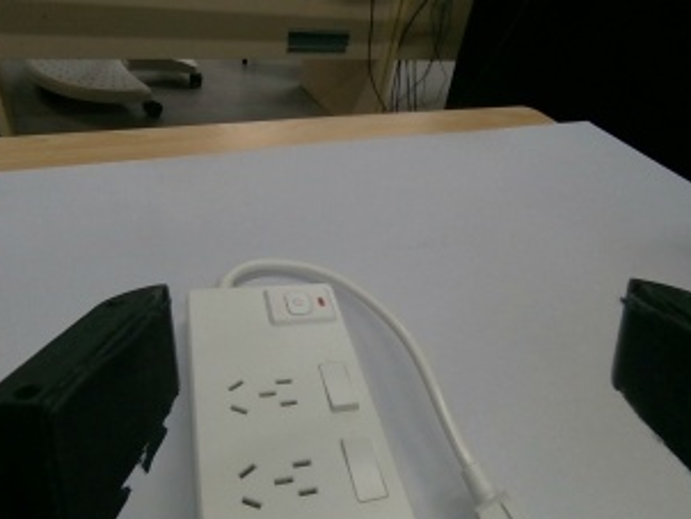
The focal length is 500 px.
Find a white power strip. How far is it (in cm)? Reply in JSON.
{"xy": [300, 488], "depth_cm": 20.5}
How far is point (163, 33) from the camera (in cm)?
133.3
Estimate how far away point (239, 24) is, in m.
1.41
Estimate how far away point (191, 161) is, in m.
0.43
